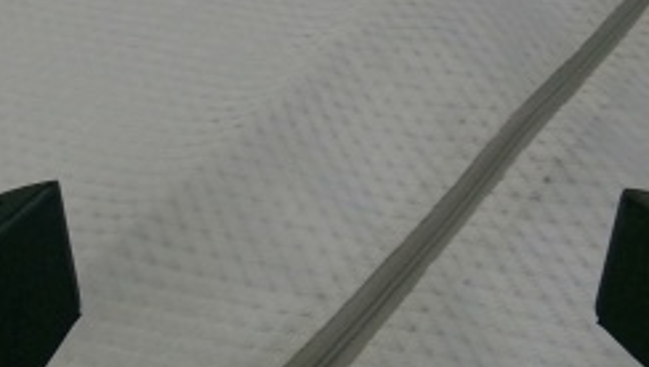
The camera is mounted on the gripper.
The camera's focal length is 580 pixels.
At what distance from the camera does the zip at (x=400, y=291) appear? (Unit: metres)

Its depth is about 0.165 metres.

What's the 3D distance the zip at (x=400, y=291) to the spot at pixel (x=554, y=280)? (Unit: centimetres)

I'd say 4.5 centimetres.

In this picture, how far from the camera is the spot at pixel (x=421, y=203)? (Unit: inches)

Roughly 7.2 inches from the viewpoint.

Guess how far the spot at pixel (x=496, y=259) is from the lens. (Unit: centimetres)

Maybe 17.1 centimetres.

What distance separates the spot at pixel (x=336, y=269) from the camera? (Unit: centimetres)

The depth is 16.8 centimetres.

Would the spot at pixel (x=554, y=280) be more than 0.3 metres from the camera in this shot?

no

